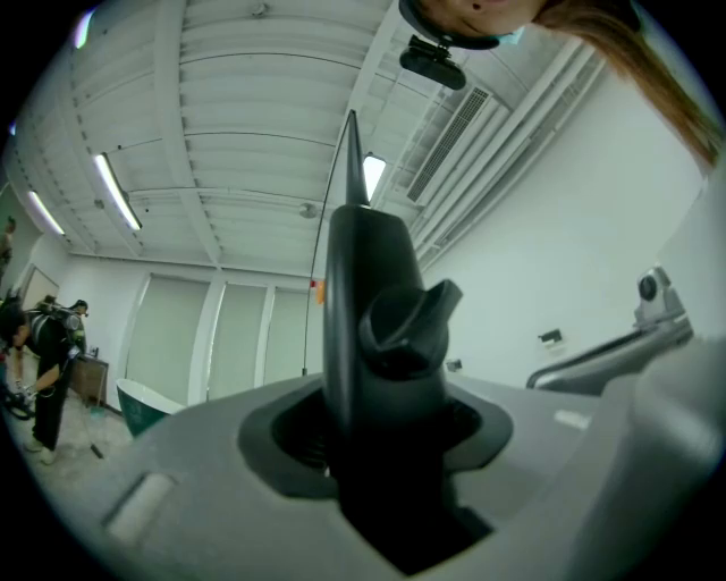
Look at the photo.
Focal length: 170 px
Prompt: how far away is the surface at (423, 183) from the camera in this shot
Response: 1.402 meters.

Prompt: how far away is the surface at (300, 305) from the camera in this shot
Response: 2.614 meters.

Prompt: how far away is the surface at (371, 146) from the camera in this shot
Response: 1.239 meters.

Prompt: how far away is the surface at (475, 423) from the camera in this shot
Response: 0.063 meters.

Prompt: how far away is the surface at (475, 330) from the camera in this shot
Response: 1.583 meters.

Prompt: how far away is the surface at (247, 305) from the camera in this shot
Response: 2.292 meters.

